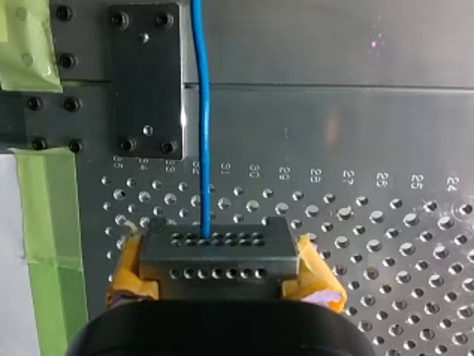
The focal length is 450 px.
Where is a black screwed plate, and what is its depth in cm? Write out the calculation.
Location: (145, 78)
Edges: (111, 83), (182, 81)
Size in the image = √((182 - 111)² + (83 - 81)²) = 71 px
Physical size ≈ 5.0 cm
Distance = focal length × physical size / size in the image = 450 × 5.0 / 71 = 31.7 cm
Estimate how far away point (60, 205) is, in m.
0.349
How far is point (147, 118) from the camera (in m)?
0.306
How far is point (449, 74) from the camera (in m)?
0.256
